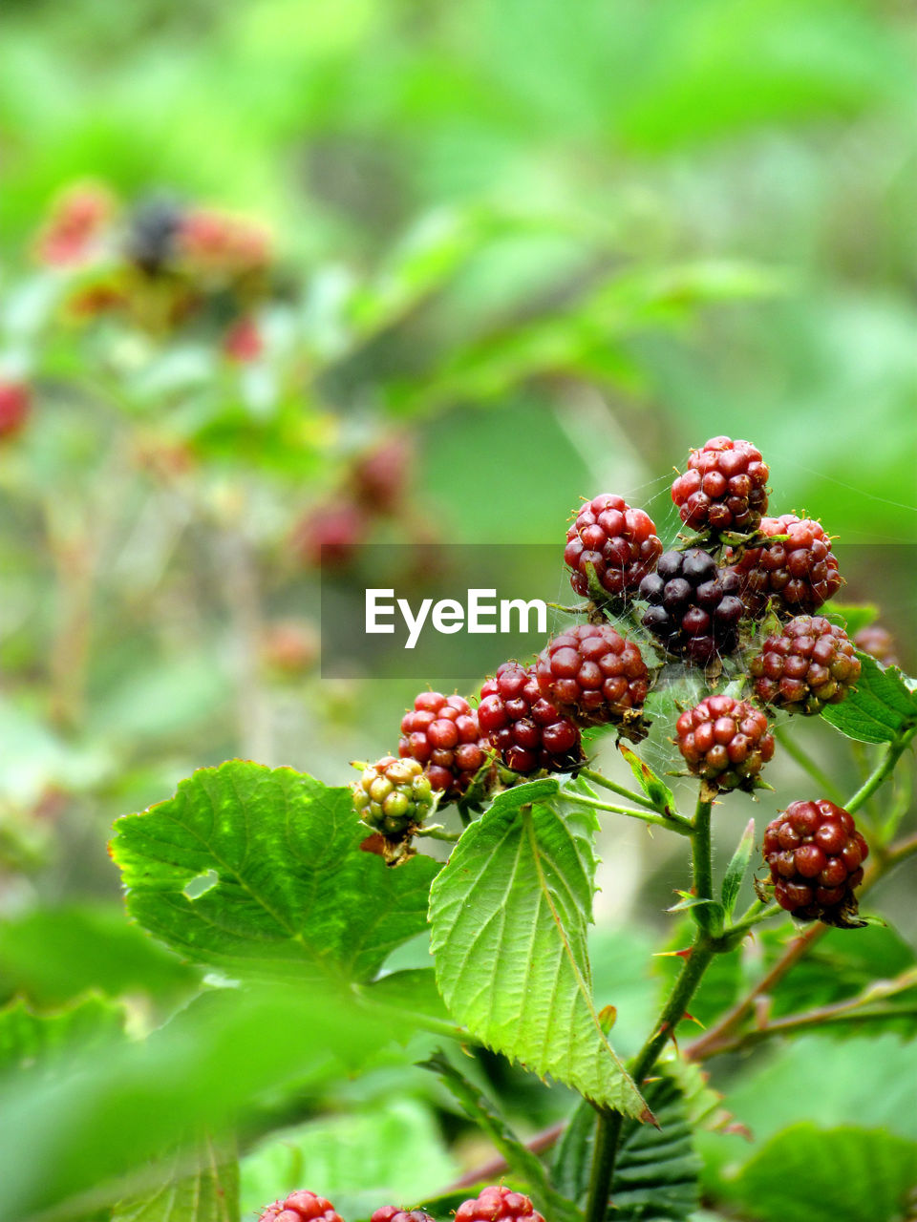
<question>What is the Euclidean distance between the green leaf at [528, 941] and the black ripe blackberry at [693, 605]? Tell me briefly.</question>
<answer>~5.3 cm</answer>
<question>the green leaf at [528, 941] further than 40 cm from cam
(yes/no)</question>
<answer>No</answer>
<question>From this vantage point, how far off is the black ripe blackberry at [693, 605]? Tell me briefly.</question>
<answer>About 25.0 cm.</answer>
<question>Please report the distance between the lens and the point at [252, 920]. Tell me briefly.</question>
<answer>27.5 cm or so.</answer>
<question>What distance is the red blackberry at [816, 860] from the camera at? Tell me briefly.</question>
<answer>Approximately 24.3 cm.</answer>
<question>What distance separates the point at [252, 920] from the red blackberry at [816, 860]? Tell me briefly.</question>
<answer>About 8.6 cm.</answer>
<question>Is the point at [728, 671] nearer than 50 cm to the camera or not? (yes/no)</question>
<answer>Yes</answer>
